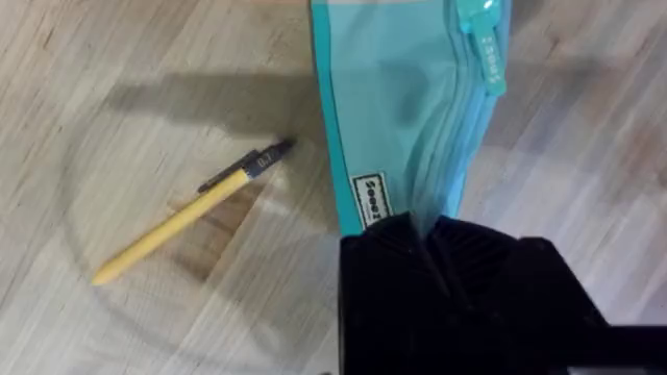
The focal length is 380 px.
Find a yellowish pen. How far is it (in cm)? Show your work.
Position in the image: (255, 163)
Opposite edges: (91, 280), (285, 141)
Apparent size = √((285 - 91)² + (280 - 141)²) = 239 px
True size ≈ 14.6 cm
Depth = focal length · true size / apparent size = 380 · 14.6 / 239 = 23.2 cm
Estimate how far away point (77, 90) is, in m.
0.22
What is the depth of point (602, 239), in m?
0.30
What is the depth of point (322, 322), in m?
0.27
